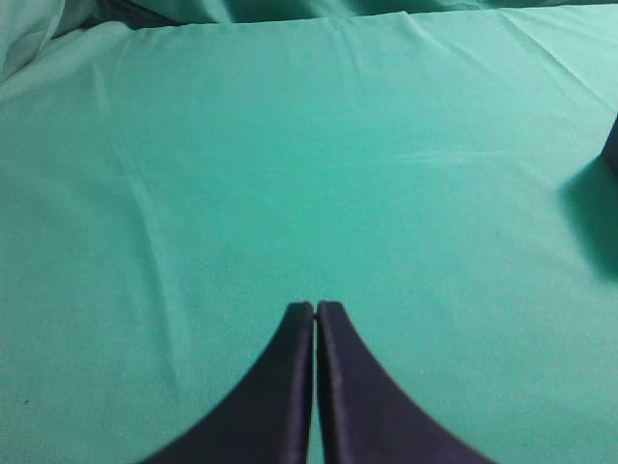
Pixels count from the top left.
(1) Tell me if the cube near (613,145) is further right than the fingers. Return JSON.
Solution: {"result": true}
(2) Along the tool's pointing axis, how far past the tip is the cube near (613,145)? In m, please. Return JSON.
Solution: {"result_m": 0.262}
